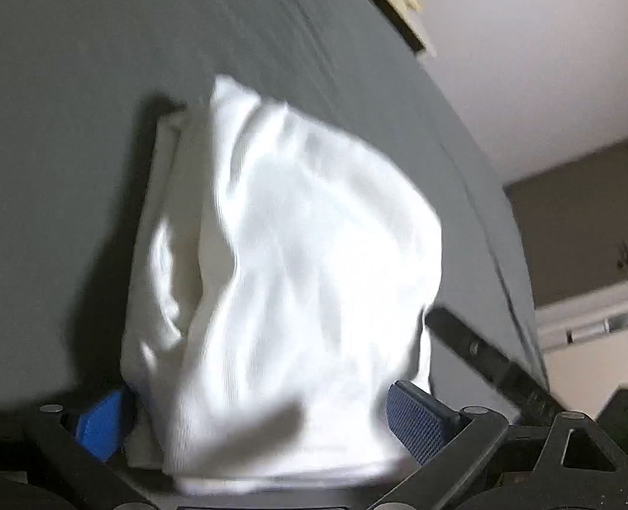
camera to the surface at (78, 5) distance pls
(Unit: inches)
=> 6.6
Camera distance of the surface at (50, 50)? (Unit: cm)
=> 15.0
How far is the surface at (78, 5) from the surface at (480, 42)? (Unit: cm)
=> 218.8
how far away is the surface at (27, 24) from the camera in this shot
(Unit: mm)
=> 142
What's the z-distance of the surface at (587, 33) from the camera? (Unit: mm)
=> 1818
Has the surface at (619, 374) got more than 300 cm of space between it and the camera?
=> no
